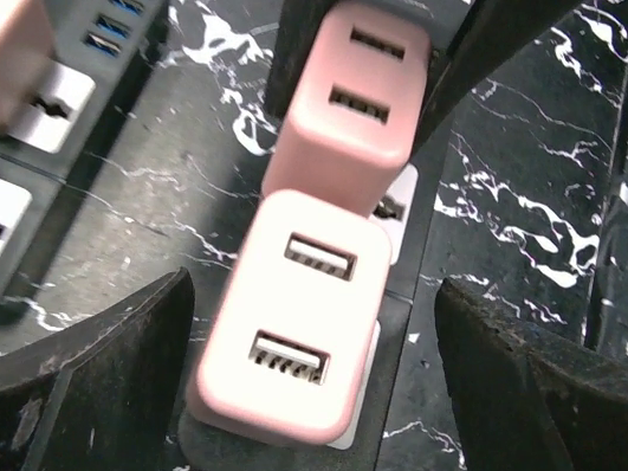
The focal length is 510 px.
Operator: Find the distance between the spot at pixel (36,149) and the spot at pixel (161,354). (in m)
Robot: Somewhere around 0.105 meters.
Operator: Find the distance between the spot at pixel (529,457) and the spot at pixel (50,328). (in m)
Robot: Somewhere around 0.179 meters.
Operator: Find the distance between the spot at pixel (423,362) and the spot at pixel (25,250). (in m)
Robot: Somewhere around 0.175 meters.
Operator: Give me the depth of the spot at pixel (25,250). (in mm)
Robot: Roughly 176 millimeters.
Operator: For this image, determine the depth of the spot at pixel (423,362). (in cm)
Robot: Around 24.4 centimeters.
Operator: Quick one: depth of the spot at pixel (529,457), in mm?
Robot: Looks like 84 millimeters.
